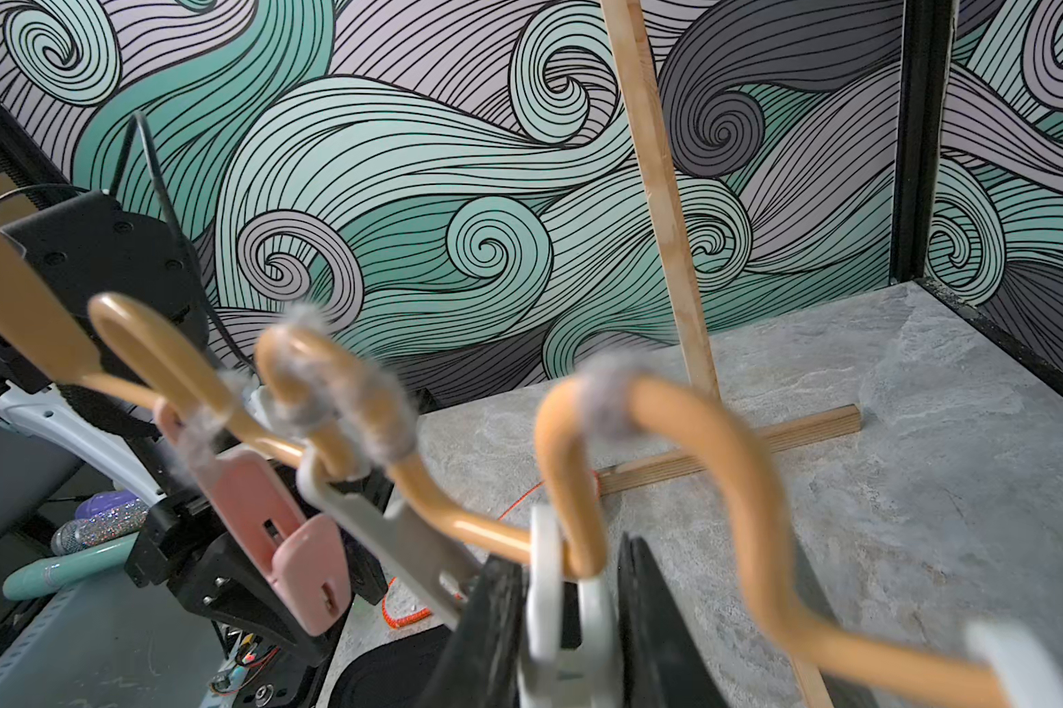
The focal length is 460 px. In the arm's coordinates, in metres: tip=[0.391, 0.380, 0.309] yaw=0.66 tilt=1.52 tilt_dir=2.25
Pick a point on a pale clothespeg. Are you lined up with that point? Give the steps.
Pale clothespeg: pixel (552, 649)
Where the gripper would land if it went straight down: (564, 598)
Error right in the image ≈ 0.002 m
Error up in the image ≈ -0.015 m
Image right, in the arm's axes = (cos(yaw), sin(yaw)) = (cos(0.66), sin(0.66)) = (0.790, 0.613)
Image up, in the arm's axes = (-sin(yaw), cos(yaw)) = (-0.613, 0.790)
Move = error right · image right + error up · image up = 0.002 · (0.790, 0.613) + (-0.015) · (-0.613, 0.790) = (0.011, -0.011) m
Target = tip + move = (0.391, 0.380) + (0.011, -0.011) = (0.402, 0.369) m
Length of the move = √(0.011² + (-0.011)²) = 0.016 m
Lined up (within 0.02 m)? 0.016 < 0.02, so yes
